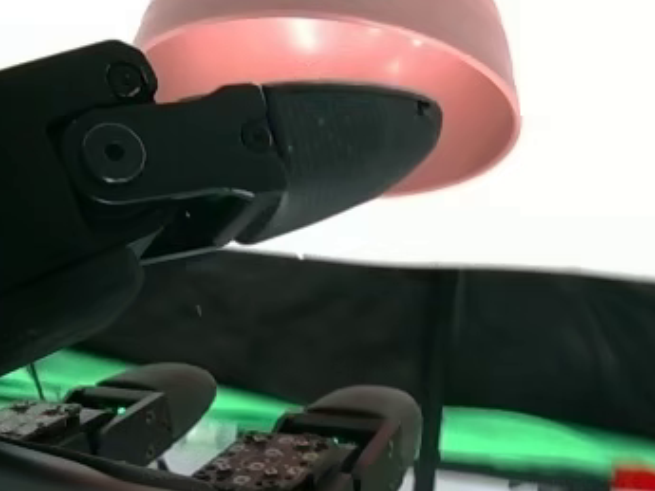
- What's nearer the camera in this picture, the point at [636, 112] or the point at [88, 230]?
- The point at [88, 230].
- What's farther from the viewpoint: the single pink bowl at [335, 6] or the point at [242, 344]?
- The point at [242, 344].
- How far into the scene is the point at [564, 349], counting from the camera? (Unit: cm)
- Approx. 87.4 centimeters.
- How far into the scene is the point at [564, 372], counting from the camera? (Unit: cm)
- Approx. 86.5 centimeters.
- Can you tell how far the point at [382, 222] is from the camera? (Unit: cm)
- Approx. 50.0 centimeters.
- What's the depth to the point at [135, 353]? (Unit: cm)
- Approx. 90.0 centimeters.
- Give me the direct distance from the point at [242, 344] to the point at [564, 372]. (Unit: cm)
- Approx. 37.9 centimeters.
